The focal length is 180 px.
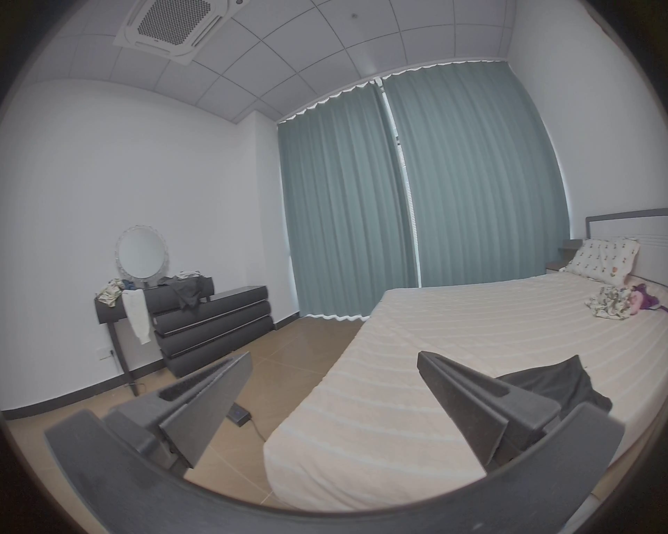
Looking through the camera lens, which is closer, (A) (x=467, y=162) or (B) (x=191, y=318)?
(B) (x=191, y=318)

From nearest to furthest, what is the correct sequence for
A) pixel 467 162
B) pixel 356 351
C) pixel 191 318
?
pixel 356 351 < pixel 191 318 < pixel 467 162

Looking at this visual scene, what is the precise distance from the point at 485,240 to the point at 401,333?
146.5 centimetres

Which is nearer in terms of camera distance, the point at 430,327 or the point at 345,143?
the point at 430,327

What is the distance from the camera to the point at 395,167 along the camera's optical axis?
169.3cm

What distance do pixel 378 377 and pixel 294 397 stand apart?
0.72m

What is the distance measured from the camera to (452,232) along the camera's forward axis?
155.1 cm

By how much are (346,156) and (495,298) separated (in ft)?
6.56

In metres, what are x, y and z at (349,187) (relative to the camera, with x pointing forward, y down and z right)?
(1.953, -0.903, 0.182)

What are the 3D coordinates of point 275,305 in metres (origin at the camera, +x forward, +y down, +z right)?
(2.077, 0.458, -0.694)

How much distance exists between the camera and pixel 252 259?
2071 mm

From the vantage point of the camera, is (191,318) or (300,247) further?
(300,247)

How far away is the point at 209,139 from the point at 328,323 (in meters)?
2.77

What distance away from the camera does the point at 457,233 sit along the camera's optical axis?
153.2 cm

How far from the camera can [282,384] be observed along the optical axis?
103.5cm

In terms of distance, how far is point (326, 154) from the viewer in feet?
6.58

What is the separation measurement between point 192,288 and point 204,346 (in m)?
0.52

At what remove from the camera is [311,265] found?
2290 millimetres

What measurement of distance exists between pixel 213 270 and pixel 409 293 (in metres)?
1.97

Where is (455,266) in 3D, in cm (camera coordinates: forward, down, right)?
(157.3, -0.3, 120.7)

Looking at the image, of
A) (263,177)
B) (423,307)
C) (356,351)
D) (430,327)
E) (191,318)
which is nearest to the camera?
(356,351)

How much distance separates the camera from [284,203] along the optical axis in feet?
7.72

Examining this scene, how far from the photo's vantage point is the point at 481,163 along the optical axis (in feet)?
4.29
